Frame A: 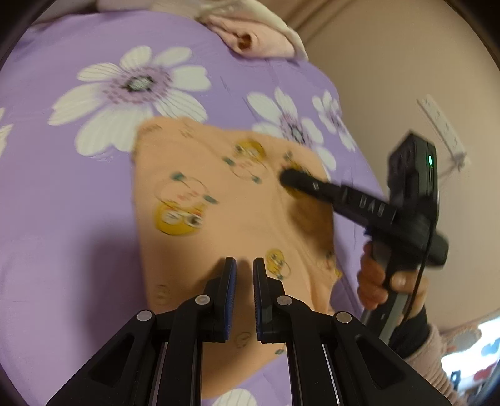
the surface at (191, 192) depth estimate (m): 0.142
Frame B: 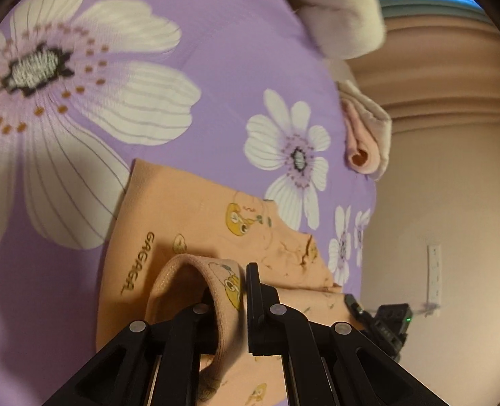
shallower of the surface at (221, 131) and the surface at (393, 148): surface at (221, 131)
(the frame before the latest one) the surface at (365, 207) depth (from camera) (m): 0.123
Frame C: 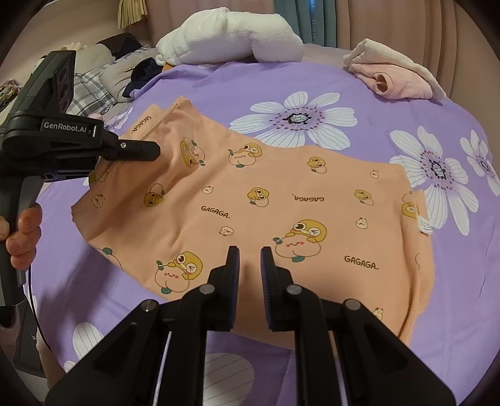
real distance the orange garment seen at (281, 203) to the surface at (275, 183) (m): 0.030
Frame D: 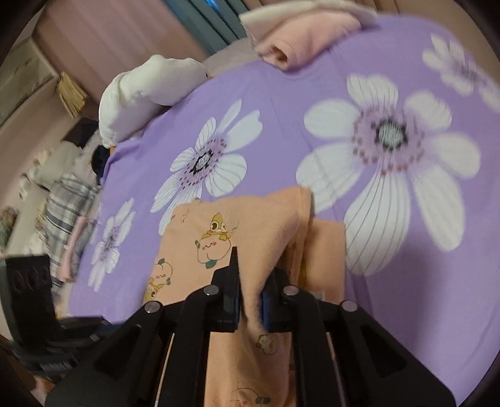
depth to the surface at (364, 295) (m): 0.106
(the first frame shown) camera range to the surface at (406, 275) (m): 0.124
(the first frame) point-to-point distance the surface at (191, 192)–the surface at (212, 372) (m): 0.133
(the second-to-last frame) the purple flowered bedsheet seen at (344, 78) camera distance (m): 0.381
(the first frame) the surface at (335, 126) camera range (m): 0.527
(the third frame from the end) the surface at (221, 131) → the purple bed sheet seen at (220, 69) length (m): 0.080
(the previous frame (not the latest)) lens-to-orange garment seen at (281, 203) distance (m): 0.196
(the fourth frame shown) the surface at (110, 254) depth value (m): 0.351
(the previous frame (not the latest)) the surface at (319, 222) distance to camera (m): 0.171
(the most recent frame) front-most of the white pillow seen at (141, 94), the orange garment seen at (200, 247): orange garment
